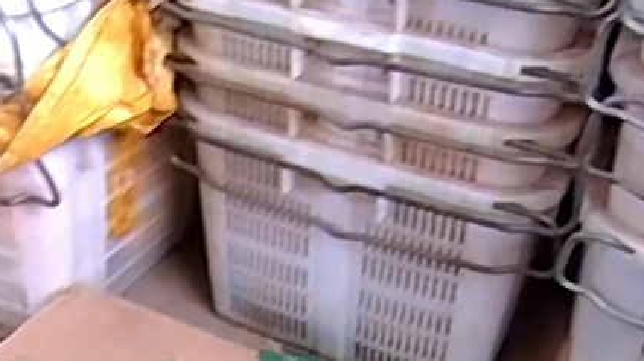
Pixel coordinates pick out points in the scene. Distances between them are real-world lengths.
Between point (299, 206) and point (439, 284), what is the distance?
198 mm

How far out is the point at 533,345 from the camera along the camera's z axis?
4.027 feet

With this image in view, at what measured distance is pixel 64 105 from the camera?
3.057 ft

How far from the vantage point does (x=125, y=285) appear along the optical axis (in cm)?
128.7

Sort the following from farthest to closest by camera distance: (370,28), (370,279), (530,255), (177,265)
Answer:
(177,265), (370,279), (530,255), (370,28)

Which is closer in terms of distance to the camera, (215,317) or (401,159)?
(401,159)

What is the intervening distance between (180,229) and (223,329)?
16.9 cm

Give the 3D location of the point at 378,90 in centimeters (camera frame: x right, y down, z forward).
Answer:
(6.2, -10.0, 95.8)

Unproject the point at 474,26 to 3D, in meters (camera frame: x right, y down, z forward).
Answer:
(0.153, -0.155, 0.872)

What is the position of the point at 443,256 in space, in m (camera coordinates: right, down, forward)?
(0.145, 0.091, 1.038)

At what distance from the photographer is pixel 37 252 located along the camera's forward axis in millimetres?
1102

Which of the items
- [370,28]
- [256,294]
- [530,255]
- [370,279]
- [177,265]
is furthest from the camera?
[177,265]

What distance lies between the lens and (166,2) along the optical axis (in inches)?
39.59

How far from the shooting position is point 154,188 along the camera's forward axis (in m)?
1.245

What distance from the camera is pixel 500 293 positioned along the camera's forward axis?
3.526 feet

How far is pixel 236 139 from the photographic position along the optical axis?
1.061m

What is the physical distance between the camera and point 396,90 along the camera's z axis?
0.946 m

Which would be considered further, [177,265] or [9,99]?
[177,265]

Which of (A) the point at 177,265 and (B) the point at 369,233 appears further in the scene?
(A) the point at 177,265

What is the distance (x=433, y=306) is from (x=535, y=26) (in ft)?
1.323

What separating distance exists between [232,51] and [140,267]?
433 millimetres

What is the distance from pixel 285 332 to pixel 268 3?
0.503 metres

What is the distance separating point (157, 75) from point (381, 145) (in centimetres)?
27.6
